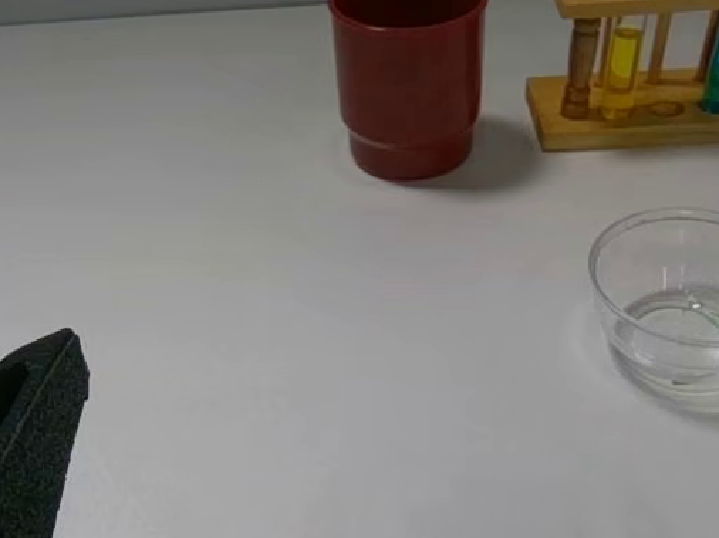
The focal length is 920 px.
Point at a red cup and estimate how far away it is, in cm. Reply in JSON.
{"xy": [412, 117], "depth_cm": 47.4}
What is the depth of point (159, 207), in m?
0.495
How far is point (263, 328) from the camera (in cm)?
42.7
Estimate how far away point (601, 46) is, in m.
0.520
